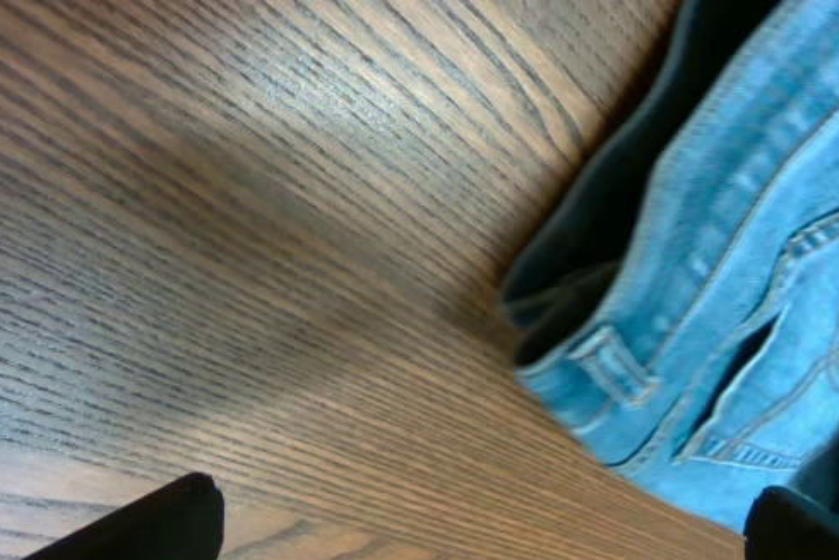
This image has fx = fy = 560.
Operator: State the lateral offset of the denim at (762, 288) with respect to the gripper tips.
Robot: Right 100 mm.
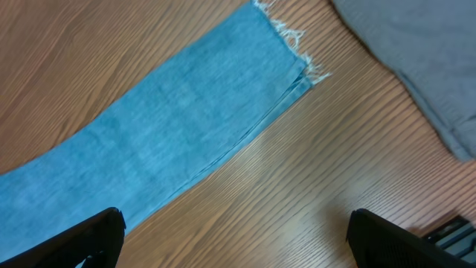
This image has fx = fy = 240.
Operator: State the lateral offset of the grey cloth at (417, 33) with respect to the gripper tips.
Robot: Right 216 mm.
